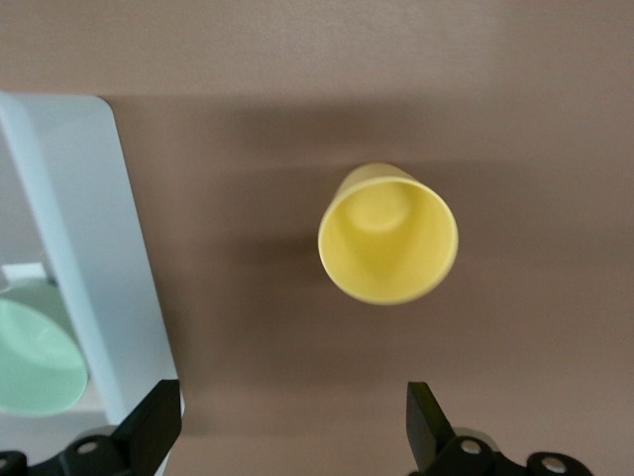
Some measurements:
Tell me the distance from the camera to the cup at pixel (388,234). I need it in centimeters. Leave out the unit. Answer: 29.0
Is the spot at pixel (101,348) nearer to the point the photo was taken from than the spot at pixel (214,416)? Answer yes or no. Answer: yes
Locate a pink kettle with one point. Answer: no pink kettle in this image
